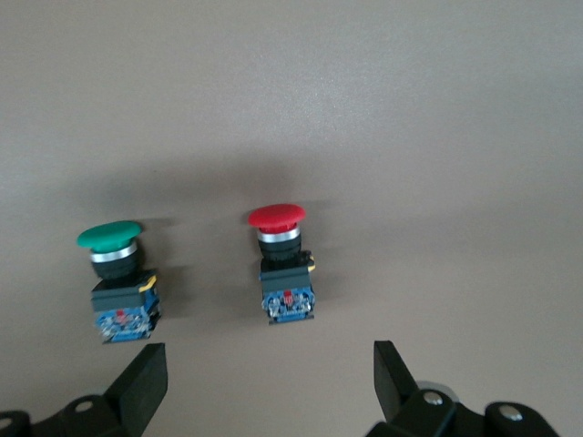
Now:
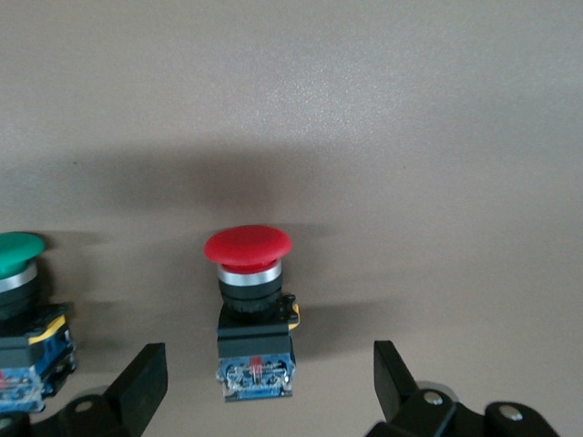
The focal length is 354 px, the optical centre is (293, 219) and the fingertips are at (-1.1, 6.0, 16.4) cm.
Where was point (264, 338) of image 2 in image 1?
[292, 278]
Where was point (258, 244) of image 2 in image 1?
[282, 214]
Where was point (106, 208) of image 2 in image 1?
[177, 200]
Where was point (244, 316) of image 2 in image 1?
[278, 263]
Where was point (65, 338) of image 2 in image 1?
[154, 293]
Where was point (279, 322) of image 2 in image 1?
[301, 266]
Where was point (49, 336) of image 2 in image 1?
[149, 287]
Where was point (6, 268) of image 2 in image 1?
[121, 243]
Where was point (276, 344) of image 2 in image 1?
[300, 281]
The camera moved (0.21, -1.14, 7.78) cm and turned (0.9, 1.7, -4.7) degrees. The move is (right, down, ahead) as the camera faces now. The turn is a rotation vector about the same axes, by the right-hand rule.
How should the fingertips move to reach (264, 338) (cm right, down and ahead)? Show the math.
Match in image 1: (292, 278)
Lens distortion: small
Corrected for the turn = (292, 278) rotated by (-0.9, -1.7, 4.7) degrees = (276, 283)
Shift in y = 283 - 338 = -55 px
Pixels from centre = 283 - 219 = 64 px
Depth = (focal length * move down - pixels from centre * move ahead) / shift = (354 * (-1.14) - 64 * 7.78) / (-55) = (-403.56 - 497.92) / (-55) = -901.48 / (-55) = 16.4 cm
Right of the camera = (x - centre x) * depth / focal length = (264 - 293) * 16.4 / 354 = -1.3 cm
Down from the camera = (y - centre y) * depth / focal length = (338 - 219) * 16.4 / 354 = 5.5 cm
From the fingertips = (right, down, depth) - fingertips = (-1.3, 5.5, 16.4) - (-1.1, 6.0, 16.4) = (-0.2, -0.5, 0.0) cm
Would the fingertips close on that exact spot? yes
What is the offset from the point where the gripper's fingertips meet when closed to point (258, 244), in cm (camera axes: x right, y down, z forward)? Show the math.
Match in image 1: (282, 214)
Lens distortion: small
Corrected for the turn = (282, 214) rotated by (-0.9, -1.7, 4.7) degrees = (272, 218)
Shift in y = 218 - 244 = -26 px
Pixels from centre = 218 - 219 = -1 px
Depth = (focal length * move down - pixels from centre * move ahead) / shift = (354 * (-1.14) - (-1) * 7.78) / (-26) = (-403.56 - (-7.78)) / (-26) = -395.78 / (-26) = 15.2 cm
Right of the camera = (x - centre x) * depth / focal length = (258 - 293) * 15.2 / 354 = -1.5 cm
Down from the camera = (y - centre y) * depth / focal length = (244 - 219) * 15.2 / 354 = 1.1 cm
From the fingertips = (right, down, depth) - fingertips = (-1.5, 1.1, 15.2) - (-1.1, 6.0, 16.4) = (-0.4, -4.9, -1.2) cm
Would the fingertips close on that exact spot? no
